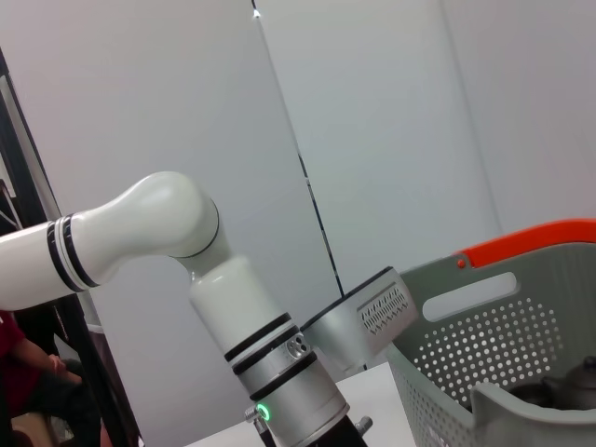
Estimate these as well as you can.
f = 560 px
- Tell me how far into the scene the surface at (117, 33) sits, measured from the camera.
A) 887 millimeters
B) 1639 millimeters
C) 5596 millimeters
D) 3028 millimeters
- A
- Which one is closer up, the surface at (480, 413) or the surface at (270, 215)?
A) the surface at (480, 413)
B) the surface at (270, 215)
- A
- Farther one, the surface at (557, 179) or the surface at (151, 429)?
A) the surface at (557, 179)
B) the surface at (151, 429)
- B
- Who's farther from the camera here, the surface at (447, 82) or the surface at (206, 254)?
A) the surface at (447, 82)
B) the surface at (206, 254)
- A
